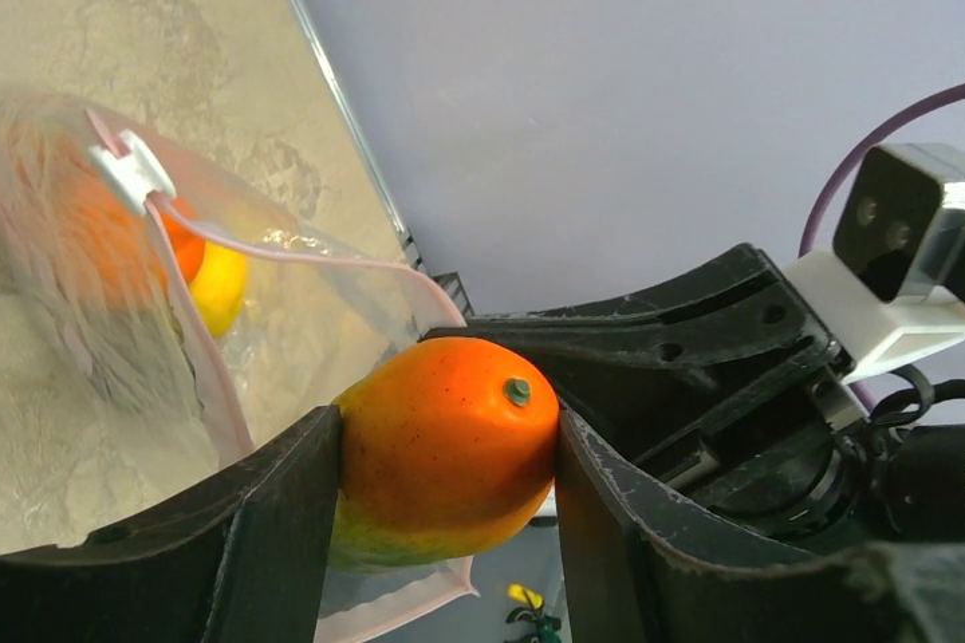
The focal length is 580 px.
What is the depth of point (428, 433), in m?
0.13
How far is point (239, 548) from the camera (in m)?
0.08
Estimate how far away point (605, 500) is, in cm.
8.8
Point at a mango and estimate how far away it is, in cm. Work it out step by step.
Position in the image: (448, 441)
Opposite edges: (441, 560), (449, 338)
Apparent size = √((449 − 441)² + (560 − 338)²) = 222 px
True size ≈ 5.3 cm
Depth = focal length × true size ÷ apparent size = 580 × 5.3 ÷ 222 = 13.8 cm
